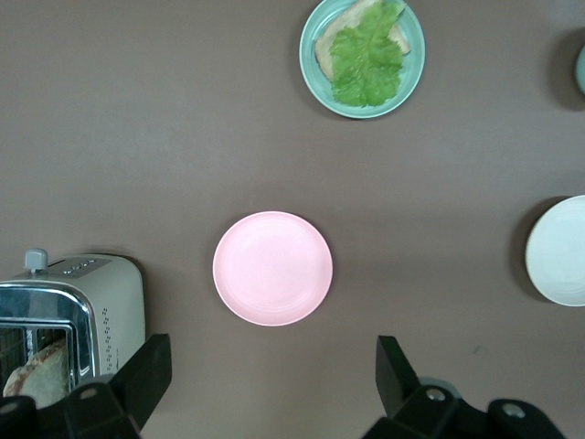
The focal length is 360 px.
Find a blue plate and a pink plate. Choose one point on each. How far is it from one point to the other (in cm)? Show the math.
Blue plate: at (313, 75), depth ≈ 56.8 cm
Pink plate: at (272, 264), depth ≈ 61.5 cm
Gap across the image ≈ 31.7 cm
Depth gap = 61.5 - 56.8 = 4.7 cm
Distance = sqrt(gap across the image^2 + depth gap^2) = sqrt(31.7^2 + 4.7^2) = 32.0 cm
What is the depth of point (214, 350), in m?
0.636
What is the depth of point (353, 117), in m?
0.580
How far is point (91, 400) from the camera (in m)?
0.104
